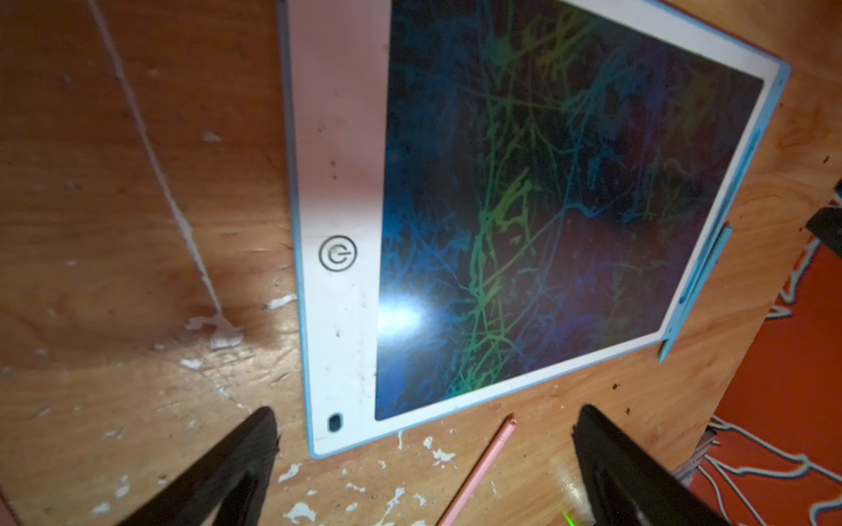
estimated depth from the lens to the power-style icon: 10.5 centimeters.
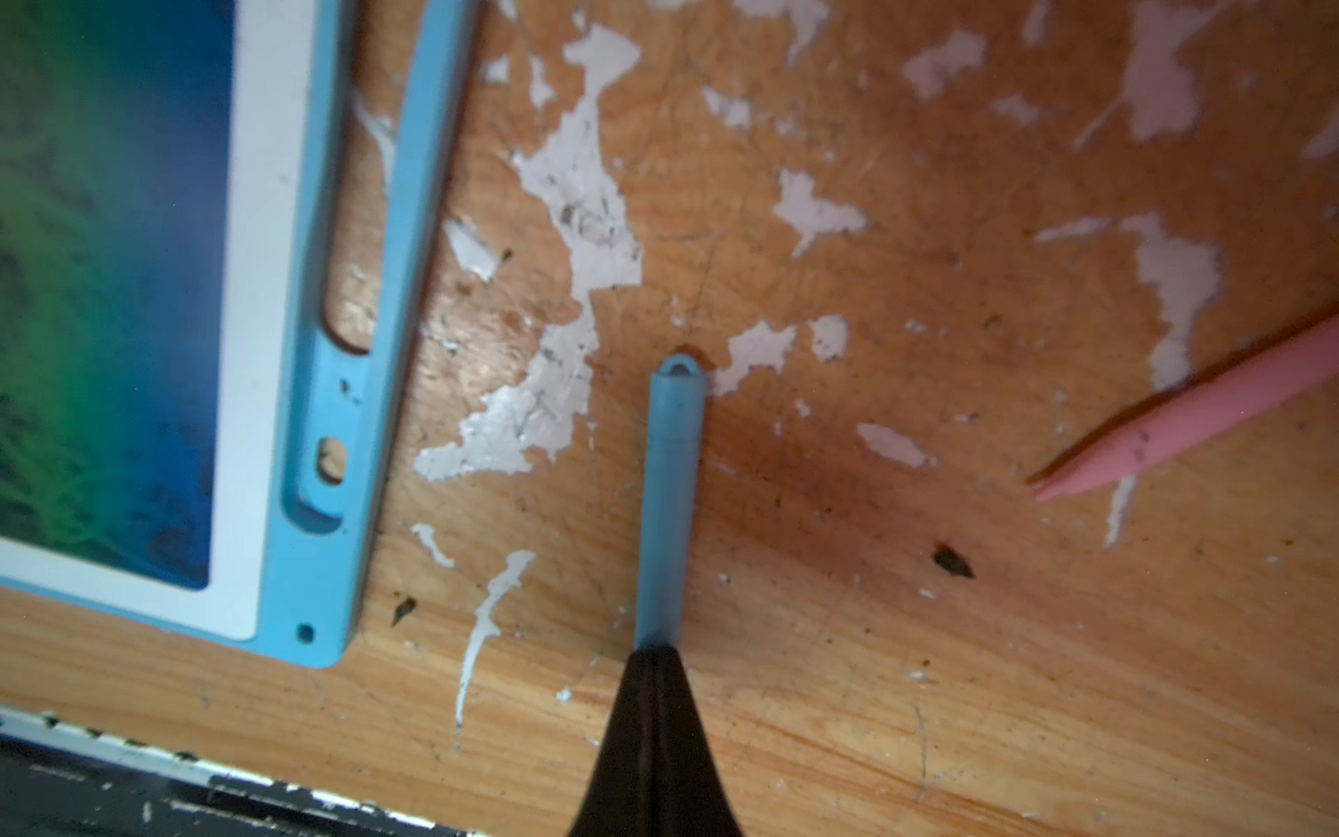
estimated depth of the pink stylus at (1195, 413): 7.8 centimeters.
